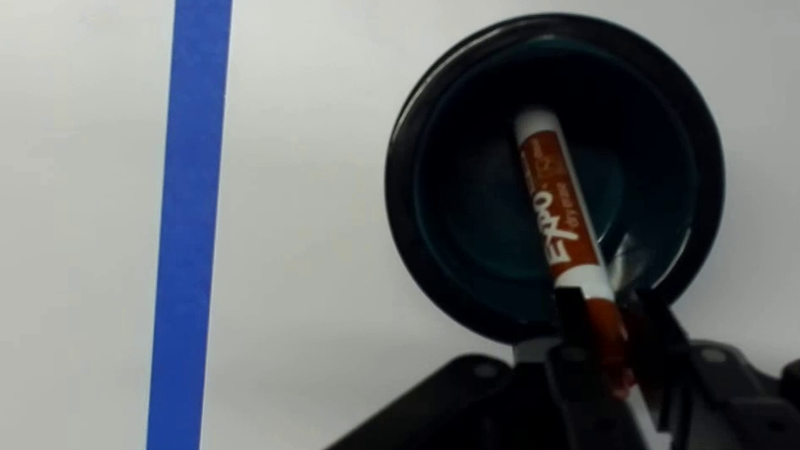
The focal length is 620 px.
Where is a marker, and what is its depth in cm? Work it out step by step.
Pixel: (572, 248)
Opposite edges: (547, 261), (598, 246)
Apparent size = √((598 − 547)² + (261 − 246)²) = 53 px
True size ≈ 1.6 cm
Depth = focal length × true size / apparent size = 620 × 1.6 / 53 = 18.7 cm
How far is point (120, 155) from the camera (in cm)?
26.4
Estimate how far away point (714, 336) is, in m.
0.284
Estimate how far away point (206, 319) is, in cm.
27.4
